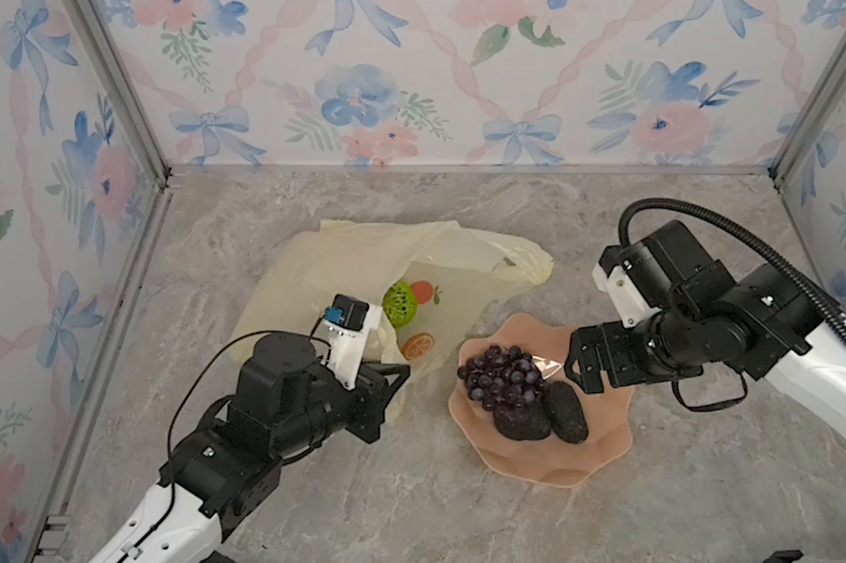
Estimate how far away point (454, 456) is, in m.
0.894
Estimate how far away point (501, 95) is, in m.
1.168
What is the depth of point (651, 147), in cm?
125.5
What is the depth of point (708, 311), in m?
0.522
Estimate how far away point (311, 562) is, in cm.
81.0
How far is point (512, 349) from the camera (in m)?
0.932
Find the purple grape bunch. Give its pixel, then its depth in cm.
(508, 376), 89.7 cm
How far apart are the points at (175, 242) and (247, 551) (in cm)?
55.0
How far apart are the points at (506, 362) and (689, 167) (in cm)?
63.2
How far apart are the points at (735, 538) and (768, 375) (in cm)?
44.6
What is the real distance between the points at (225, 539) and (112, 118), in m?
0.830
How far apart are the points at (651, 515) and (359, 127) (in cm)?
79.4
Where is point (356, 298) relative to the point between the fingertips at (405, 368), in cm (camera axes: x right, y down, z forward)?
-4.9, -8.9, -7.8
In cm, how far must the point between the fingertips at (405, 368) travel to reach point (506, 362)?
20.5
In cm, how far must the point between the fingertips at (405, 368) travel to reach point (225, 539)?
27.6
